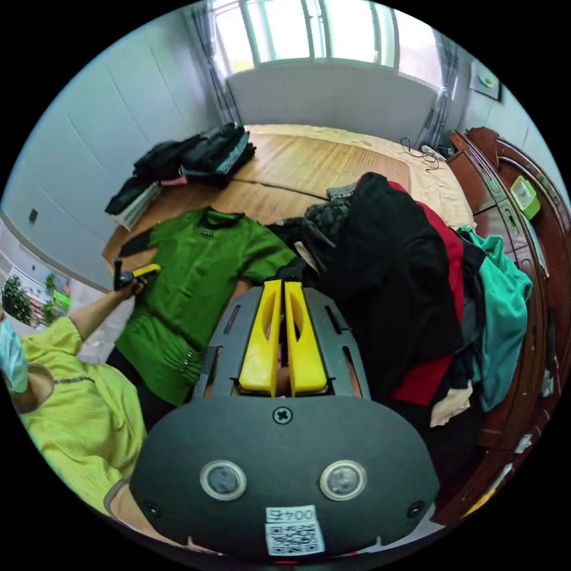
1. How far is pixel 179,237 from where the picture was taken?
~767 mm
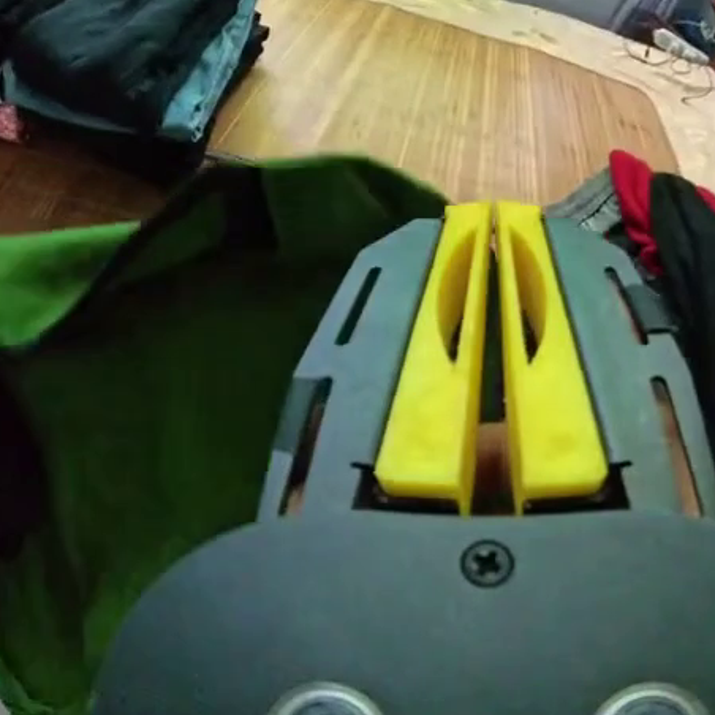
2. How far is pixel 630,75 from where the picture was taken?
~977 mm
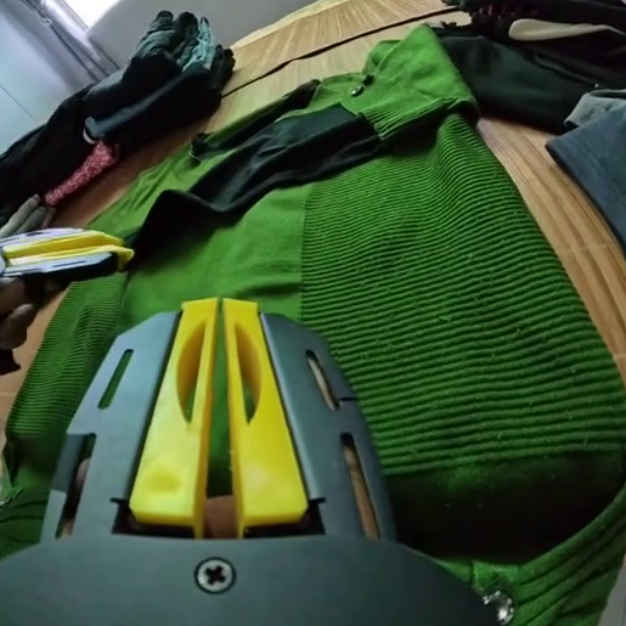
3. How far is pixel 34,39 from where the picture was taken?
~1583 mm
